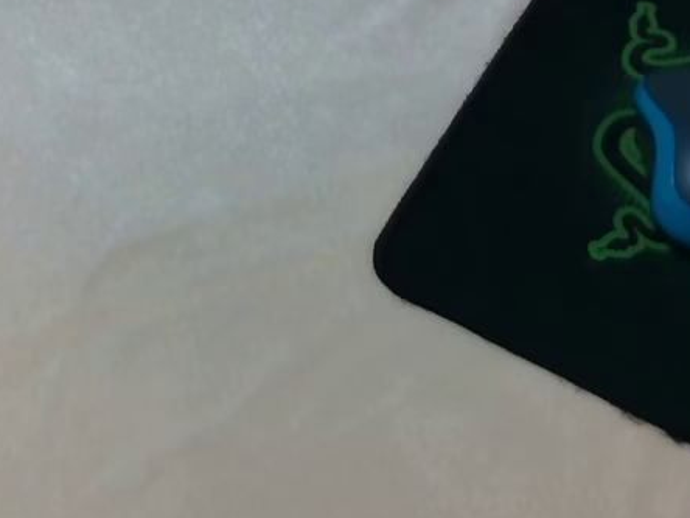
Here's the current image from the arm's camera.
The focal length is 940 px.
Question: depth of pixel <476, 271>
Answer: 38.8 centimeters

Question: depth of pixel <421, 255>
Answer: 39.1 centimeters

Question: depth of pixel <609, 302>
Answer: 38.2 centimeters

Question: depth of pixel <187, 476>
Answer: 34.2 centimeters

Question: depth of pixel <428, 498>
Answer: 34.2 centimeters

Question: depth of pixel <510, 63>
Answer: 44.5 centimeters

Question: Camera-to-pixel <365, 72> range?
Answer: 44.1 centimeters

